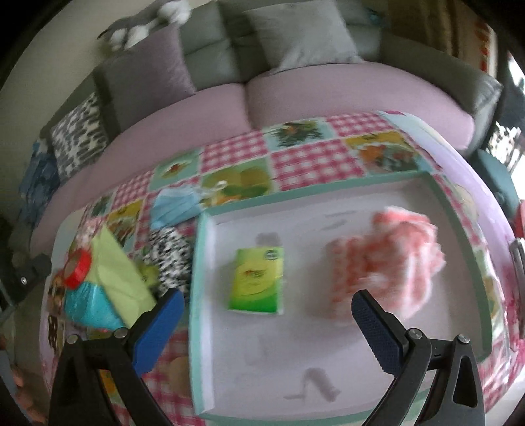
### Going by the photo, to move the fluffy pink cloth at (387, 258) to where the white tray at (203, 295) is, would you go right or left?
Left

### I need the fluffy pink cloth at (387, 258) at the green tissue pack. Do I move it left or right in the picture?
Left

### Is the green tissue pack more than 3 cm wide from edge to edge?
Yes

